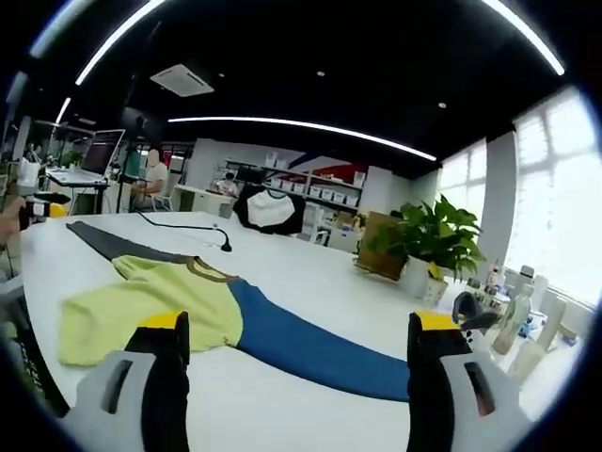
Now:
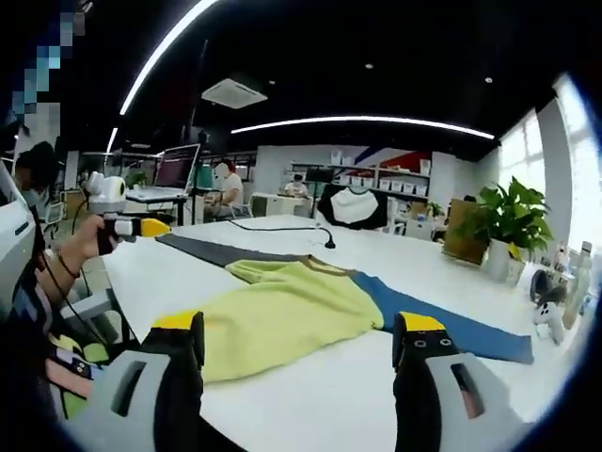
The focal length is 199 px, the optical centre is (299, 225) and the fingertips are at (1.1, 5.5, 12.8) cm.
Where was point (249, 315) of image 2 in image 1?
[105, 311]
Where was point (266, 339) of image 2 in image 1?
[113, 336]
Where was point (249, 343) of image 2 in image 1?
[98, 336]
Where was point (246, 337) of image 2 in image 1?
[97, 331]
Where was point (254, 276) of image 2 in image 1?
[129, 272]
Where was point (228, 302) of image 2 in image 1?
[92, 295]
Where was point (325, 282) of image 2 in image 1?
[194, 287]
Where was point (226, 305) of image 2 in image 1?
[90, 298]
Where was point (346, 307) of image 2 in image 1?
[204, 317]
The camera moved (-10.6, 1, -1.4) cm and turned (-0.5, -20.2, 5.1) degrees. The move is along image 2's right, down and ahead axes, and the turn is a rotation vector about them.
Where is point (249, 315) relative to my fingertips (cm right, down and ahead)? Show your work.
Match in image 1: (105, 311)
Lens distortion: too large to triangulate
Depth ≈ 22.5 cm
Right of the camera ≈ -6.2 cm
Down from the camera ≈ 11.3 cm
From the fingertips = (right, down, depth) - fingertips = (-6.2, 11.3, 22.5) - (1.1, 5.5, 12.8) = (-7.3, 5.8, 9.7) cm
If I closed now, would that point be between the fingertips? no
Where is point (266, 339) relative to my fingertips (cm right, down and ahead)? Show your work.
Match in image 1: (113, 336)
Lens distortion: too large to triangulate
Depth ≈ 19.7 cm
Right of the camera ≈ -3.7 cm
Down from the camera ≈ 12.9 cm
From the fingertips = (right, down, depth) - fingertips = (-3.7, 12.9, 19.7) - (1.1, 5.5, 12.8) = (-4.8, 7.4, 6.9) cm
If I closed now, would that point be between the fingertips? no
